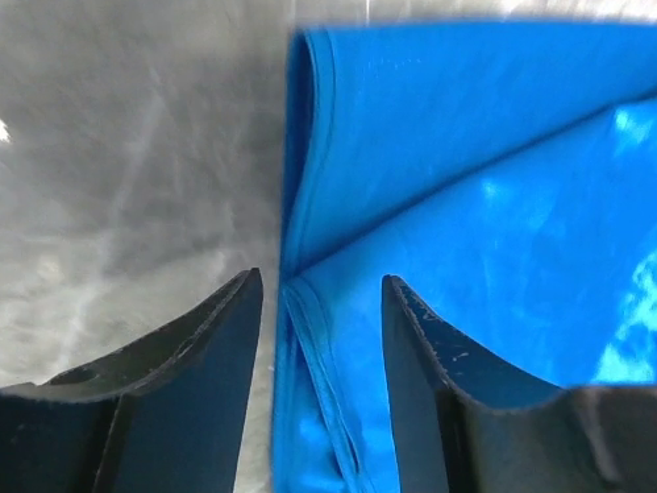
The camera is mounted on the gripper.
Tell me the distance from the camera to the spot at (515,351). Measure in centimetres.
27.2 centimeters.
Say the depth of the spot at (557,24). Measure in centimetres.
17.0 centimeters.
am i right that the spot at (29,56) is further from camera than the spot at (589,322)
Nope.
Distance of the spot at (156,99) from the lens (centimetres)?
13.5 centimeters.
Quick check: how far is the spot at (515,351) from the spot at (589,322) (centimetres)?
5.2 centimeters.
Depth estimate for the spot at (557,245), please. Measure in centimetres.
23.4 centimeters.
